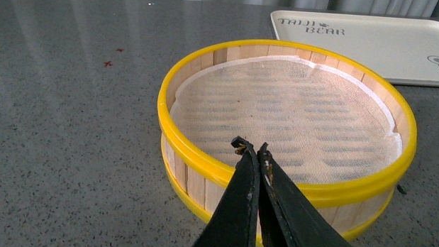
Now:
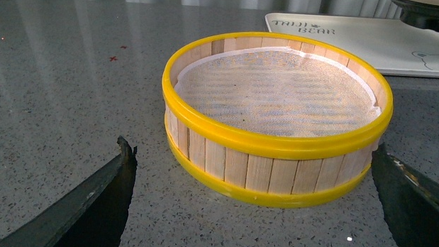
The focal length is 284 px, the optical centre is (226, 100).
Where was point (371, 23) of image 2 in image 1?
[383, 23]
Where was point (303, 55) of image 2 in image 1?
[313, 65]
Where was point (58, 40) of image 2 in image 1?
[50, 41]
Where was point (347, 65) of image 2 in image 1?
[361, 80]
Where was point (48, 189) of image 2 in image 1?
[30, 228]
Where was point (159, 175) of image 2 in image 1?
[154, 210]
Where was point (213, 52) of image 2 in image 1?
[214, 62]
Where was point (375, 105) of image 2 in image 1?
[394, 130]
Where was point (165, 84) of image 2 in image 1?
[161, 109]
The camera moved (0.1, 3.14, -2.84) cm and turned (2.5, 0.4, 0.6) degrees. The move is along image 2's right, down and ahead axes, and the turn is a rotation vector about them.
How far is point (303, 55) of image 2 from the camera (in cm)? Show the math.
Match in image 1: (313, 65)
Lens distortion: small
Without the rotation = (313, 65) rotated by (-2.5, -0.4, -0.6) degrees = (310, 77)
Shift in y = 77 − 55 = 22 px
Pixels from centre = 77 − 100 = -23 px
Depth = (focal length × move down − pixels from centre × move ahead) ÷ shift = (284 × 3.14 − (-23) × (-2.84)) ÷ 22 = (891.76 − 65.32) ÷ 22 = 826.44 ÷ 22 = 37.6 cm
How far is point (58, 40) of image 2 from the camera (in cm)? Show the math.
Match in image 1: (50, 41)
Lens distortion: small
Without the rotation = (50, 41) rotated by (-2.5, -0.4, -0.6) degrees = (48, 55)
Shift in y = 55 − 40 = 15 px
Pixels from centre = 55 − 100 = -45 px
Depth = (focal length × move down − pixels from centre × move ahead) ÷ shift = (284 × 3.14 − (-45) × (-2.84)) ÷ 15 = (891.76 − 127.8) ÷ 15 = 763.96 ÷ 15 = 50.9 cm
